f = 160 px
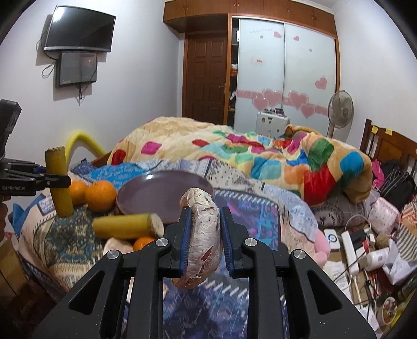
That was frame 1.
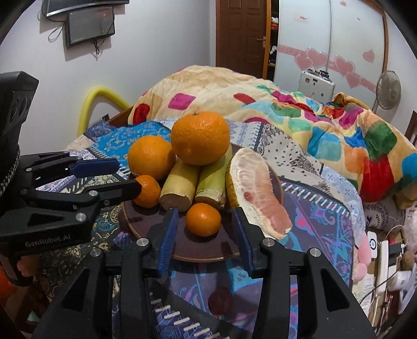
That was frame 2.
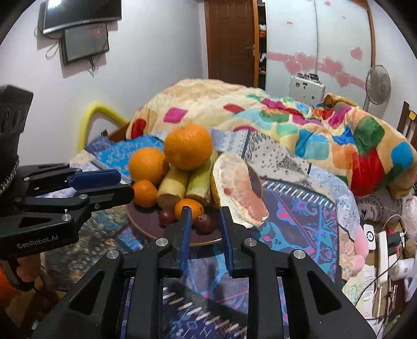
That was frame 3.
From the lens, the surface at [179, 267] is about 66 millimetres away.
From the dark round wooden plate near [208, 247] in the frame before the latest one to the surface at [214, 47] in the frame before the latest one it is 2863 millimetres.
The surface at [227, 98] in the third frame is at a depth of 676 millimetres.
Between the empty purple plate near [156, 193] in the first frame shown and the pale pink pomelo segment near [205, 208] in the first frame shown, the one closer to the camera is the pale pink pomelo segment.
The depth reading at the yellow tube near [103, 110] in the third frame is 1059 millimetres.
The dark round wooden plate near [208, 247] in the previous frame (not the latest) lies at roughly 136 millimetres from the camera.
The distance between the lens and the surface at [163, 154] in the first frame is 655 millimetres.
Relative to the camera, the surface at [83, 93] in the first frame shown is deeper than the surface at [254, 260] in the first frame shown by 906 millimetres.
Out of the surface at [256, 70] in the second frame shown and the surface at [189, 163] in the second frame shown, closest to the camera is the surface at [189, 163] in the second frame shown.
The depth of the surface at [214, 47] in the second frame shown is 2046 millimetres.
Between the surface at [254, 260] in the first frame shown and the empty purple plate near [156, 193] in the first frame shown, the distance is 292 millimetres.
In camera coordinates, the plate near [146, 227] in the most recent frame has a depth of 171 millimetres.
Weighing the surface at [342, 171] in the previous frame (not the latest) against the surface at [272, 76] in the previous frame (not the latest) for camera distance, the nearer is the surface at [342, 171] in the previous frame (not the latest).
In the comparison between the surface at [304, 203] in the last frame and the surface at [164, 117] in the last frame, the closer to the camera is the surface at [304, 203] in the last frame.
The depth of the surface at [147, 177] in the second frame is 166 millimetres.
